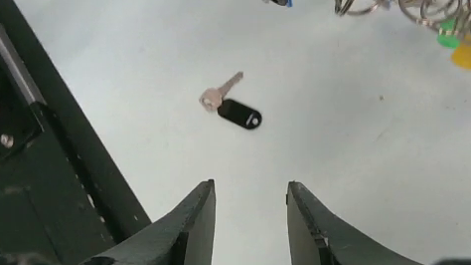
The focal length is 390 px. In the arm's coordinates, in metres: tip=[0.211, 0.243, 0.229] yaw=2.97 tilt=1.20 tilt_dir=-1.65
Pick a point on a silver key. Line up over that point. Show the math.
Silver key: pixel (211, 100)
Going straight down, the gripper lands at: (310, 233)
Offset right in the image ≈ -0.096 m
Offset up in the image ≈ 0.136 m
Image right, in the arm's axes = (cos(yaw), sin(yaw)) = (cos(2.97), sin(2.97)) = (-0.985, 0.171)
Image up, in the arm's axes = (-sin(yaw), cos(yaw)) = (-0.171, -0.985)
Move = offset right × image right + offset up × image up = -0.096 × (-0.985, 0.171) + 0.136 × (-0.171, -0.985) = (0.071, -0.150) m
Goal = tip + move = (0.211, 0.243) + (0.071, -0.150) = (0.282, 0.093) m
Length of the move = √(0.071² + (-0.150)²) = 0.166 m
Lined up before moving (within 0.02 m)? 0.166 ≥ 0.02, so no
